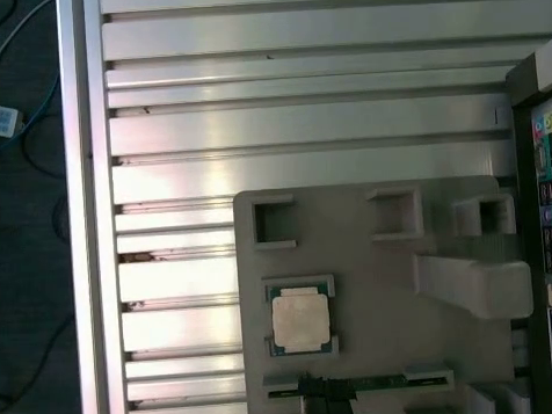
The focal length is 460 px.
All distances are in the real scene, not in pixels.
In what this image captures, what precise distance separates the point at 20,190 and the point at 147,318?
3.317ft

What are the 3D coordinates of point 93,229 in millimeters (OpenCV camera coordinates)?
(-149, 18, 380)

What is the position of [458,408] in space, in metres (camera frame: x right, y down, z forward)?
(0.147, 0.163, 0.356)

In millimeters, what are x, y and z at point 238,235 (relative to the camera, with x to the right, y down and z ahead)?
(-30, 23, 369)

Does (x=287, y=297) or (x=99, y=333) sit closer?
(x=287, y=297)

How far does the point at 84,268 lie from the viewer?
37.3cm

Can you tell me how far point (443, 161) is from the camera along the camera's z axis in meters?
0.375

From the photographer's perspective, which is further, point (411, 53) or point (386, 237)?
point (411, 53)

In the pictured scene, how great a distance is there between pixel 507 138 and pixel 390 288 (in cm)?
16.0

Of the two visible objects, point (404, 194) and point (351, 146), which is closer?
point (404, 194)

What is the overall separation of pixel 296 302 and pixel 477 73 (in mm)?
242

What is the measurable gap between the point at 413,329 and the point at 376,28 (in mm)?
251

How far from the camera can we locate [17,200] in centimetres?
120.7

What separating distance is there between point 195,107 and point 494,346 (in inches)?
12.33

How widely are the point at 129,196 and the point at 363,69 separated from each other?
220 millimetres

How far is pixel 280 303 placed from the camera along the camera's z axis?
350mm

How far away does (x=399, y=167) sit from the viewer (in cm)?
37.5

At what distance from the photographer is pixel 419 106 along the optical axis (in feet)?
1.241

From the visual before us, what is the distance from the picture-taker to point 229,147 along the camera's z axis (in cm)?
38.0

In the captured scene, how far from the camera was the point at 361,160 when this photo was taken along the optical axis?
0.376 m

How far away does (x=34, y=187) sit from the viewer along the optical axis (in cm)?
120.8
